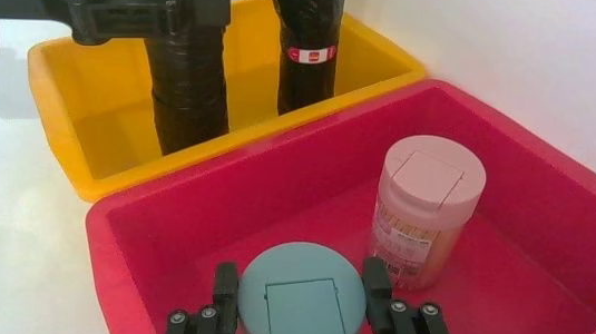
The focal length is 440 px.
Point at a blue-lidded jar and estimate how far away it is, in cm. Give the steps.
Location: (300, 317)
Opposite edges: (237, 302), (365, 302)
Span in pixels = 365 - 237 = 128 px
True span ≈ 4.4 cm
Depth = focal length × true span / span in pixels = 440 × 4.4 / 128 = 15.1 cm
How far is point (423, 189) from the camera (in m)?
0.21
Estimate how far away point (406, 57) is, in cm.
32.1
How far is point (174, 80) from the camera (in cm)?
25.1
